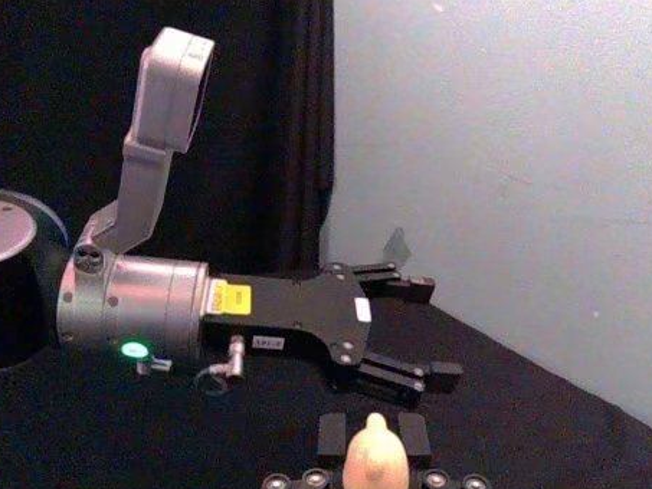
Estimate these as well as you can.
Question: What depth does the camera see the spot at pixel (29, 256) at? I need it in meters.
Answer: 0.297 m

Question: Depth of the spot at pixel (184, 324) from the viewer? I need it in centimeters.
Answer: 31.1 cm

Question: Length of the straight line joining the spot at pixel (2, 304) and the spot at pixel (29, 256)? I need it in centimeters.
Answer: 2.7 cm

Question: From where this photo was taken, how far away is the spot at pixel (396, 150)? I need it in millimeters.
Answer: 796 mm

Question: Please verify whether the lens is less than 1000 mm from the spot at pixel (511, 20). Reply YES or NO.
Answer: YES

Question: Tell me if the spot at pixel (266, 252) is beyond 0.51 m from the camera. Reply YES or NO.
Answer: YES

